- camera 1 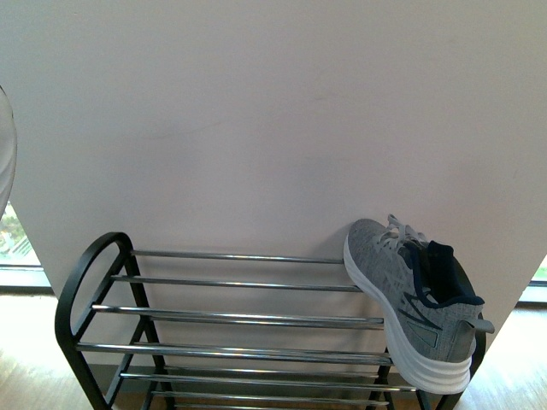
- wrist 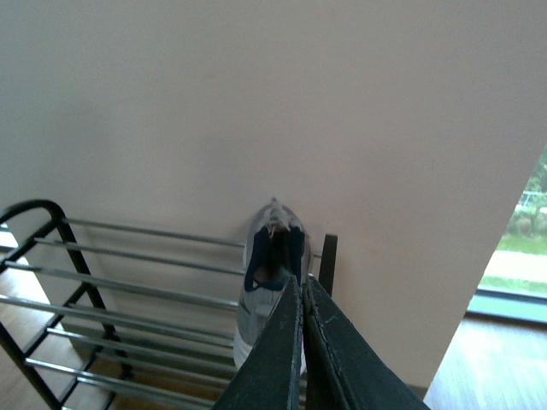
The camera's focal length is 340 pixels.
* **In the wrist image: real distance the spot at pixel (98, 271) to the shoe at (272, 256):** 0.49 meters.
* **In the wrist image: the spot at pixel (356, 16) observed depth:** 0.40 meters.
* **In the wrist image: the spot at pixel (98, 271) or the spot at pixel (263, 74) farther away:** The spot at pixel (98, 271).
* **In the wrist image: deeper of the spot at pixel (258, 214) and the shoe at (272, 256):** The spot at pixel (258, 214).
